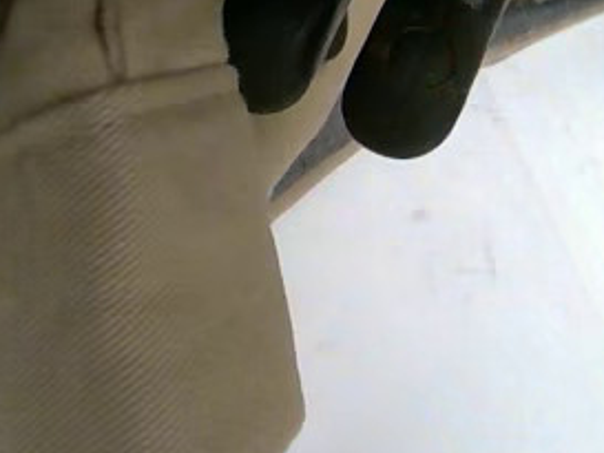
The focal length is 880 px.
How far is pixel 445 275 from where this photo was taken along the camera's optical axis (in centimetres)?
22.4

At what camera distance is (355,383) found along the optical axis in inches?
7.73

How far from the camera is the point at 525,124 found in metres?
0.26

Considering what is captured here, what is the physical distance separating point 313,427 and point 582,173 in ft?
0.43

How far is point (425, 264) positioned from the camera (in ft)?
0.72

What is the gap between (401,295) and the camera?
21.1 centimetres

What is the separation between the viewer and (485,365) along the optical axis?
22.6 cm

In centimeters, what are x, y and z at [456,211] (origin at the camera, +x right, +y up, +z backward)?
(3.8, 0.4, -23.2)

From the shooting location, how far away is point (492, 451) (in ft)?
0.73

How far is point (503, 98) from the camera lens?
0.840ft

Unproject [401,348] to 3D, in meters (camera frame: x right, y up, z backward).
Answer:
(0.021, -0.027, -0.208)

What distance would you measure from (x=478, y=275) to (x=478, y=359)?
0.02 metres

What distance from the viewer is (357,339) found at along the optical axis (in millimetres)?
199

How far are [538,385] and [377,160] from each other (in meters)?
0.07

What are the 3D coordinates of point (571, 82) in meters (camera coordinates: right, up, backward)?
(0.081, 0.045, -0.282)
